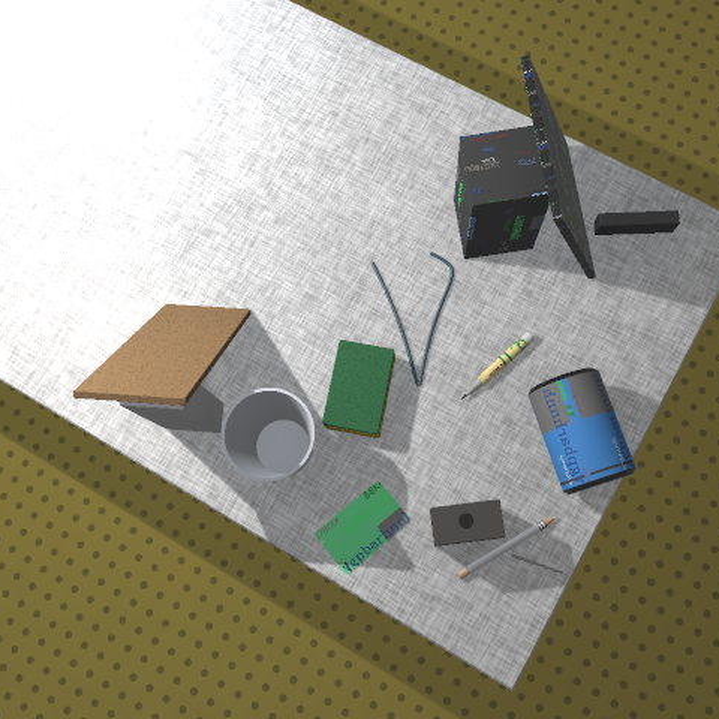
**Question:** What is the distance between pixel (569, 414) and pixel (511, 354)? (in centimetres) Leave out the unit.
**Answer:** 11

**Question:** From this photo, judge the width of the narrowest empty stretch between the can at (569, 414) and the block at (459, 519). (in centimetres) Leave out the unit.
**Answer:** 6

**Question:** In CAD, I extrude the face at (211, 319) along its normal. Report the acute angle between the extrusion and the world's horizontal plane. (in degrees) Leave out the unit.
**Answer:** 34

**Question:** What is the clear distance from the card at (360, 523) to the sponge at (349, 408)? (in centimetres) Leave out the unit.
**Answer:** 4

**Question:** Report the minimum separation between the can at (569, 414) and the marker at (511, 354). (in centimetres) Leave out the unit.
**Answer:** 4

